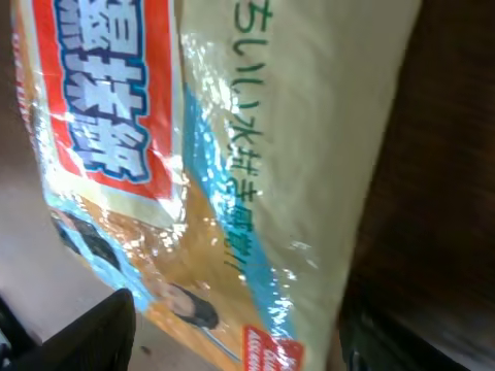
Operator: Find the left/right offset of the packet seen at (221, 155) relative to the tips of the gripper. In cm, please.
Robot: left 0.3 cm
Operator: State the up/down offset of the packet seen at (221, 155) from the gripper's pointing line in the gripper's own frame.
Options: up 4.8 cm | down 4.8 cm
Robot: up 4.8 cm
